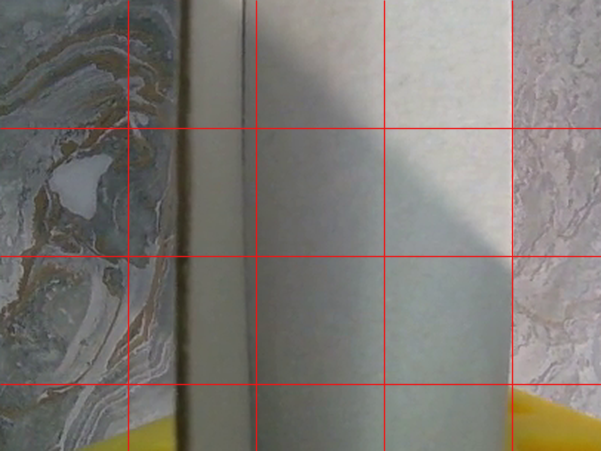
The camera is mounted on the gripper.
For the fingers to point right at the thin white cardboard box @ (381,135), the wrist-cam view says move up.
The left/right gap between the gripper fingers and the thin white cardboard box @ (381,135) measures 0.1 centimetres to the right.
